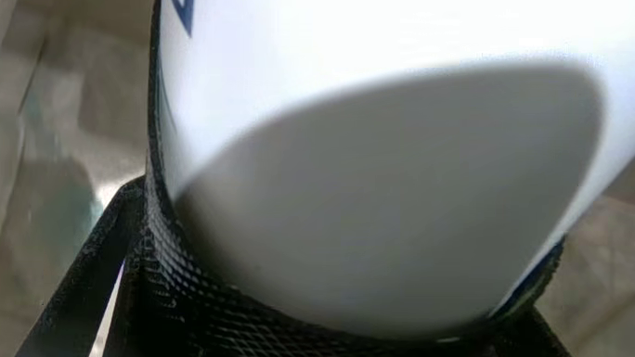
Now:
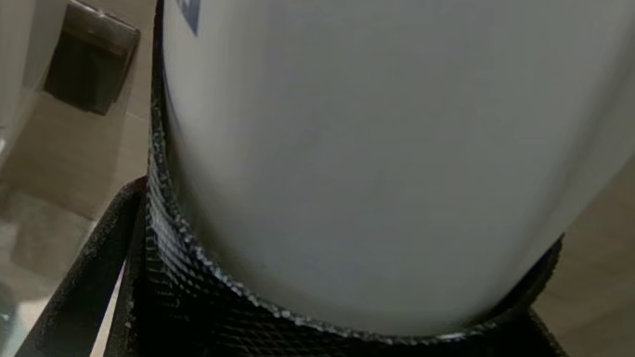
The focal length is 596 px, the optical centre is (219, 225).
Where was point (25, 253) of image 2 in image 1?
[96, 114]
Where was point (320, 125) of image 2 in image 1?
moved
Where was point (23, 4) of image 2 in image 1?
out of view
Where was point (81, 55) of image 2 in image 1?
out of view
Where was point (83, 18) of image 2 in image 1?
out of view
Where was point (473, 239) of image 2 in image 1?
moved
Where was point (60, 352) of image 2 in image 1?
on the gripper
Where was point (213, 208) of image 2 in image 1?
on the gripper
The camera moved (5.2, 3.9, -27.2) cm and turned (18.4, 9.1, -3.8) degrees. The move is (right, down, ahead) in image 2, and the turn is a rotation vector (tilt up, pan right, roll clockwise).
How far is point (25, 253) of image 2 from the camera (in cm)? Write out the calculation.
In image 1: (96, 114)
Lens distortion: small
Corrected for the turn = (96, 114) rotated by (-18.4, -9.1, 3.8) degrees = (-4, 295)
Parallax in y = 295 − 253 = 42 px
Pixels from centre = 295 − 225 = 70 px
Depth = (focal length × move down − pixels from centre × move ahead) ÷ parallax = (596 × 3.9 − 70 × (-27.2)) ÷ 42 = (2324.4 − (-1904)) ÷ 42 = 4228.4 ÷ 42 = 100.7 cm
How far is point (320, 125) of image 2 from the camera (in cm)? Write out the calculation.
In image 1: it moved, so can't triangulate
Depth by eye ≈ 5.7 cm
